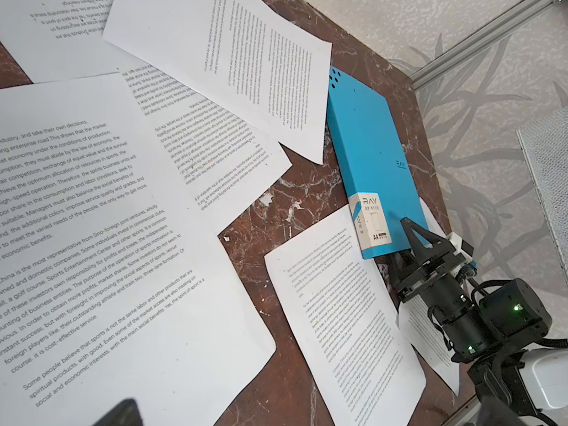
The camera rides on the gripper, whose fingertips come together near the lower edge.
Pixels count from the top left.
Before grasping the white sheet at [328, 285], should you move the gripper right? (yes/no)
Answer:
yes
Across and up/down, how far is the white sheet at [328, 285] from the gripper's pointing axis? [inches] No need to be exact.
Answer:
right 1; down 7
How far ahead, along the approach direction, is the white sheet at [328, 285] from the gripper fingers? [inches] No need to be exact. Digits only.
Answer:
12
